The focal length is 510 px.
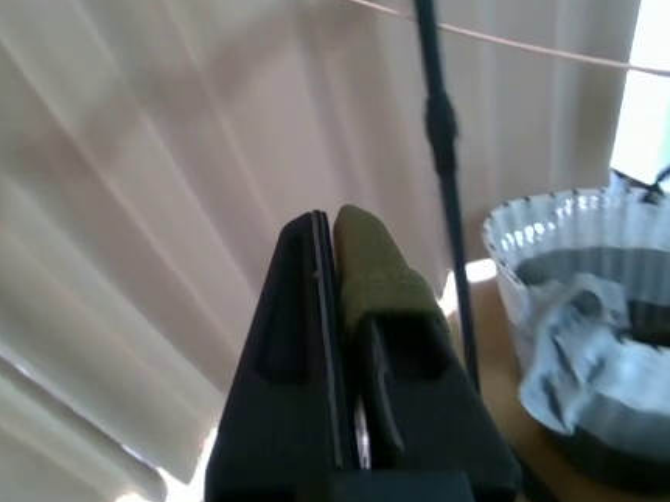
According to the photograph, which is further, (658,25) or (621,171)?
(621,171)

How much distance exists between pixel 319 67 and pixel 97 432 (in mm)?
756

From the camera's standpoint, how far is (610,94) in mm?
1186

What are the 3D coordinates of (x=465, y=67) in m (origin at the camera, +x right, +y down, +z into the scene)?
(0.230, -0.328, 0.918)

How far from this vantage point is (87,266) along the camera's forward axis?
0.693m

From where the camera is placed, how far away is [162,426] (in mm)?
995

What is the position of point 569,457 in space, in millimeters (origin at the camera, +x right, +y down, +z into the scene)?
(429, 381, 955)

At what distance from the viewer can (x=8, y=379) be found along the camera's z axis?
0.721 metres

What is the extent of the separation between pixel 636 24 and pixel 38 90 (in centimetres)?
114.5

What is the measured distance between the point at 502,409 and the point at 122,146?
90.5 cm

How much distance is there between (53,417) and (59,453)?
0.142 metres

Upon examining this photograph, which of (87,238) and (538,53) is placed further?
(538,53)

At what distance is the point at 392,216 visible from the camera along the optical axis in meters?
1.035

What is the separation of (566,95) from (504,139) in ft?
0.570

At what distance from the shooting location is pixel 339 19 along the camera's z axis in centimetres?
72.5

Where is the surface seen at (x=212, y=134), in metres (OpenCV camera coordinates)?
(-0.181, -0.171, 0.721)

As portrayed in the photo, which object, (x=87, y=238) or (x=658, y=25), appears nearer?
(x=87, y=238)

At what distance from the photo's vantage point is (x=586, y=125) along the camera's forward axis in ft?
3.973

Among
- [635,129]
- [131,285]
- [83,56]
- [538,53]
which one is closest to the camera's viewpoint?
[83,56]

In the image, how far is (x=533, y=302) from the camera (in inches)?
28.24

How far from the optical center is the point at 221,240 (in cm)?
80.6

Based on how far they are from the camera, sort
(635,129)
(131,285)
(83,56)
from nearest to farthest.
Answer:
1. (83,56)
2. (131,285)
3. (635,129)

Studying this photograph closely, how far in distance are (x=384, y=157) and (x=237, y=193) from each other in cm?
29.3
